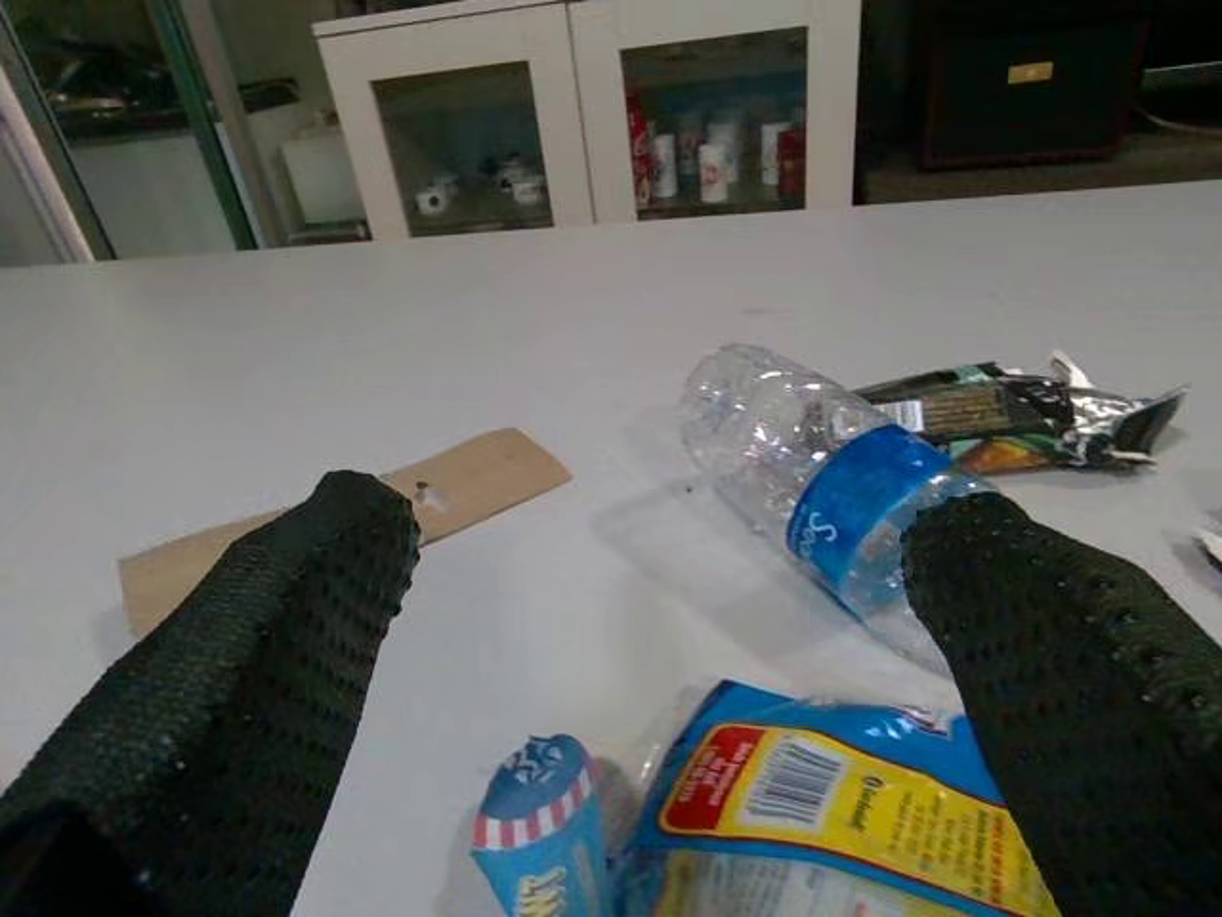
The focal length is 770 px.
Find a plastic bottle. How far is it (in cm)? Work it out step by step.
Location: (841, 505)
Opposite edges: (797, 556), (891, 419)
Apparent size = sqrt((891 - 797)**2 + (556 - 419)**2) = 166 px
True size ~ 4.8 cm
Distance from the camera = focal length * true size / apparent size = 770 * 4.8 / 166 = 22.3 cm
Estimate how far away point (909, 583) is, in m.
0.11
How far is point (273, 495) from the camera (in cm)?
32.0
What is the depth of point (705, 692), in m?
0.21
